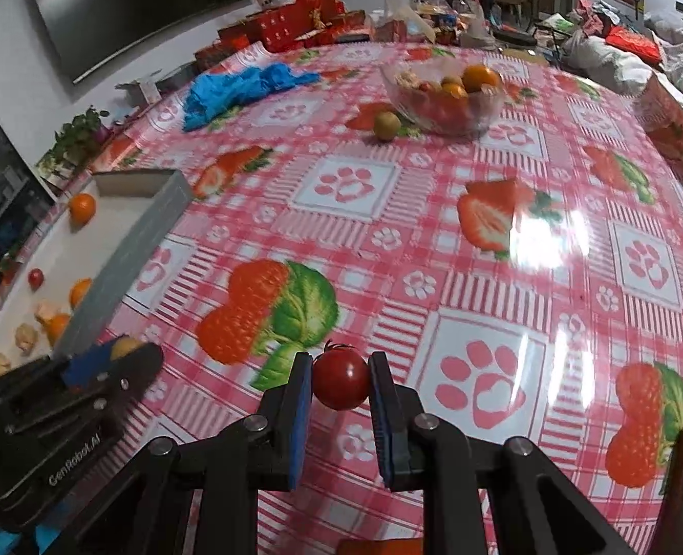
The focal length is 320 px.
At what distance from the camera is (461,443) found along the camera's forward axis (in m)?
0.07

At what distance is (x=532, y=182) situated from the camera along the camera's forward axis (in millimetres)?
211

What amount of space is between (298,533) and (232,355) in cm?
10.5

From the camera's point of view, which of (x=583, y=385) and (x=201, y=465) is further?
(x=583, y=385)

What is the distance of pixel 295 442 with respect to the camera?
72mm

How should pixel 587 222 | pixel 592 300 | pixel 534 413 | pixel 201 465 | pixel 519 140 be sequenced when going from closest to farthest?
1. pixel 201 465
2. pixel 534 413
3. pixel 592 300
4. pixel 587 222
5. pixel 519 140

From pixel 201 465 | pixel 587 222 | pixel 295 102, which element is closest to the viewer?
pixel 201 465

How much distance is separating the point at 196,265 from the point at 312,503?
17.7 cm

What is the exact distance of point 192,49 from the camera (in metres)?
1.64

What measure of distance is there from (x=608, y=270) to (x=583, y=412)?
0.334 feet

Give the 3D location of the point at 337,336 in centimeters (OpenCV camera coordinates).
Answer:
(-0.2, 3.1, 16.7)

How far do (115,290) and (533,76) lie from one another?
59.2 cm

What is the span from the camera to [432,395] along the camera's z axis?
0.14 metres

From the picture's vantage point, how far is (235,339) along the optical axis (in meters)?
0.18

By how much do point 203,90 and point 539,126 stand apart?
0.48 meters

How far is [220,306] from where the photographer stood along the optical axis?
19.1 centimetres

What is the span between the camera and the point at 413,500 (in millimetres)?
112

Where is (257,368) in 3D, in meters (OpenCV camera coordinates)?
(-0.046, 0.050, 0.163)

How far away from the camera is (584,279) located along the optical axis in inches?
6.17

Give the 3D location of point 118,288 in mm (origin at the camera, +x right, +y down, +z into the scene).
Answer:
(-178, 8, 205)

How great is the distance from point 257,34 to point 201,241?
1959mm

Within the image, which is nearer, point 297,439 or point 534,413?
point 297,439
